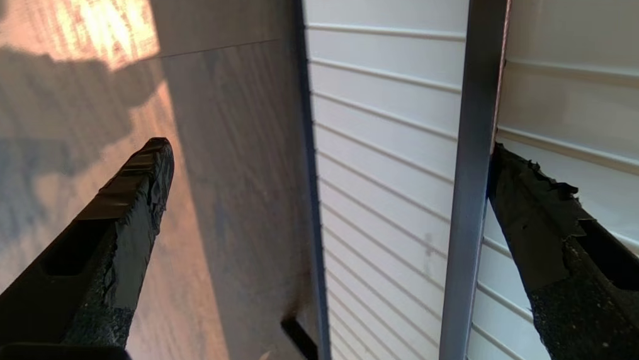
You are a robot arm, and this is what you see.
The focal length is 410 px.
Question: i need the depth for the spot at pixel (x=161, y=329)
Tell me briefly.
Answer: 404 mm or so.

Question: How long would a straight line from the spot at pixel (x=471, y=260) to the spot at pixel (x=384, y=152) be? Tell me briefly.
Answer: Somewhere around 73 mm.

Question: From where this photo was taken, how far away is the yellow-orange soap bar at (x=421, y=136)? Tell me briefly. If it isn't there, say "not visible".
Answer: not visible

